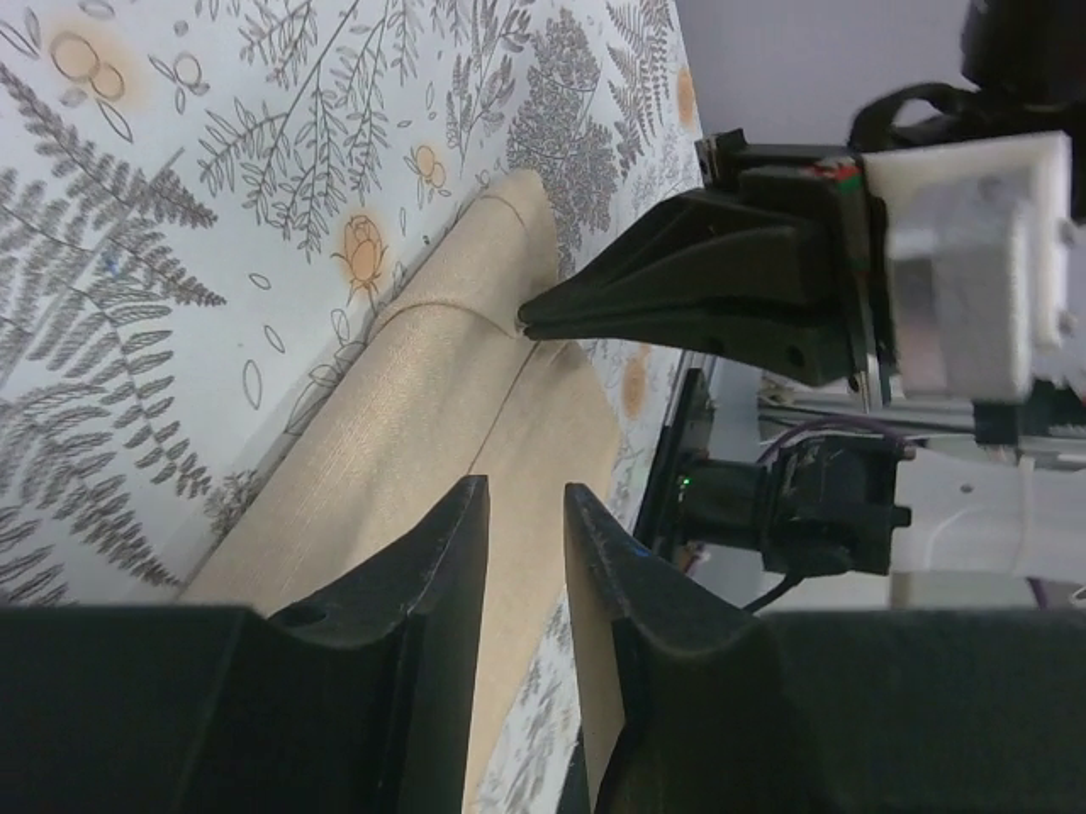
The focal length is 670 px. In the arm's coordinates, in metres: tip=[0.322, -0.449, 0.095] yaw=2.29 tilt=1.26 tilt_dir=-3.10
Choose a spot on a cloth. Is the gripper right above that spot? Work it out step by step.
Cloth: at (425, 423)
Going straight down, the gripper lands at: (325, 475)
Error right in the picture ≈ 0.043 m
Error up in the picture ≈ 0.011 m
Picture right, in the arm's axes = (cos(yaw), sin(yaw)) = (cos(2.29), sin(2.29)) = (-0.659, 0.752)
Picture up, in the arm's axes = (-sin(yaw), cos(yaw)) = (-0.752, -0.659)
Move = error right × picture right + error up × picture up = 0.043 × (-0.659, 0.752) + 0.011 × (-0.752, -0.659) = (-0.037, 0.025) m
New position = tip + move = (0.322, -0.449) + (-0.037, 0.025) = (0.285, -0.424) m
Length of the move = √((-0.037)² + 0.025²) = 0.045 m
Lined up (within 0.02 m)? 0.045 ≥ 0.02, so no
